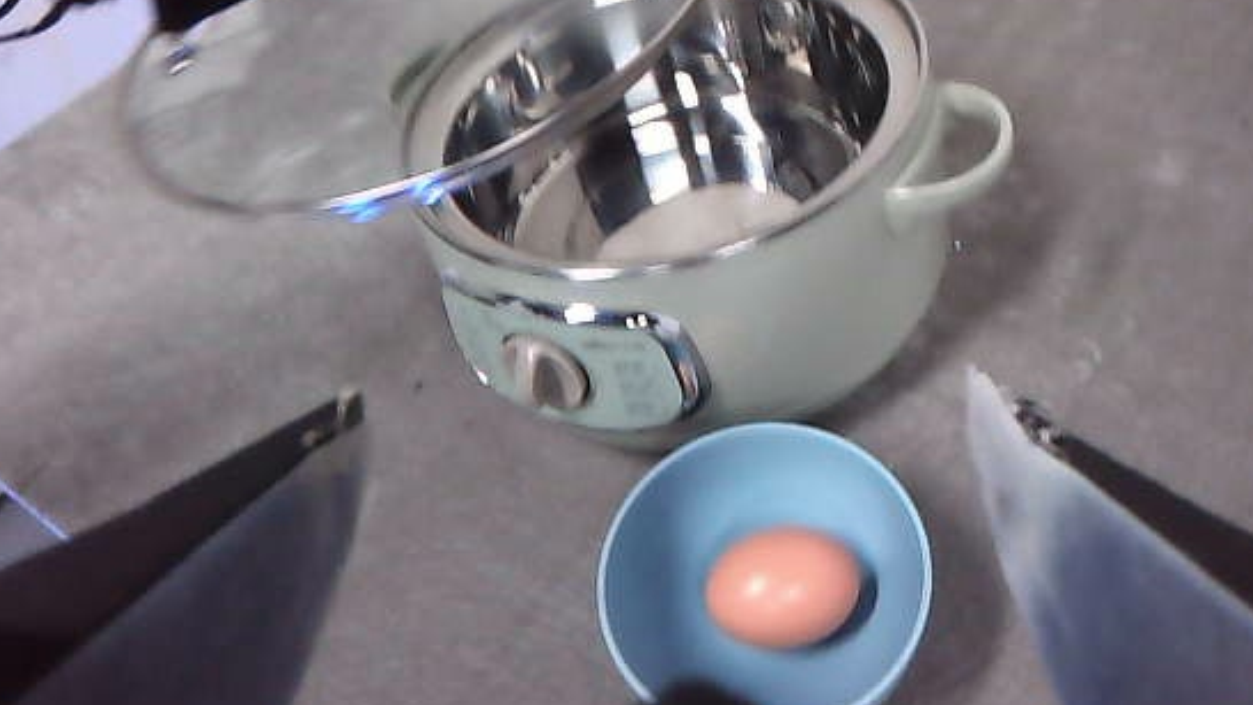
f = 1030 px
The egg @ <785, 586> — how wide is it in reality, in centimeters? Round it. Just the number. 6
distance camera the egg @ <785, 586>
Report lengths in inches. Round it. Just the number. 15
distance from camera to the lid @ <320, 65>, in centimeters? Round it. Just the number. 44
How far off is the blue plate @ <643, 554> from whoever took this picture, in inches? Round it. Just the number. 16
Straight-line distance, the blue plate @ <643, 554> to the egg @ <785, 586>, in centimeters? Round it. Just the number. 6
